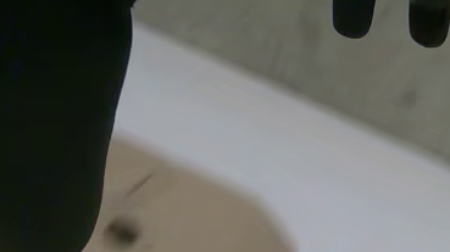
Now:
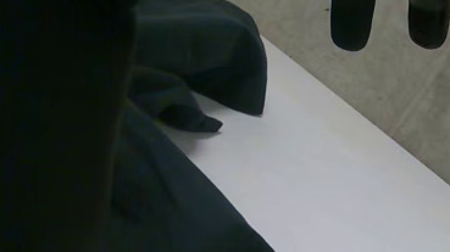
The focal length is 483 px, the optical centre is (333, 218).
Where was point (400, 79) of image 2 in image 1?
[259, 40]
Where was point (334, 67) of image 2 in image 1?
[195, 43]
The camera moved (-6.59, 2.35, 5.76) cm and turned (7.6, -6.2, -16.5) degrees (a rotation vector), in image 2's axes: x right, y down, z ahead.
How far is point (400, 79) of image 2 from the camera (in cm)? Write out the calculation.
In image 1: (259, 40)
Lens distortion: small
With the camera's turn undone = (259, 40) rotated by (-7.6, 6.2, 16.5) degrees = (355, 104)
Disparity in x = 355 − 400 = -45 px
Pixels from centre = 355 − 333 = 22 px
Depth = (focal length × move right − pixels from centre × move ahead) ÷ disparity = (483 × (-6.59) − 22 × 5.76) ÷ (-45) = (-3182.97 − 126.72) ÷ (-45) = -3309.69 ÷ (-45) = 73.5 cm
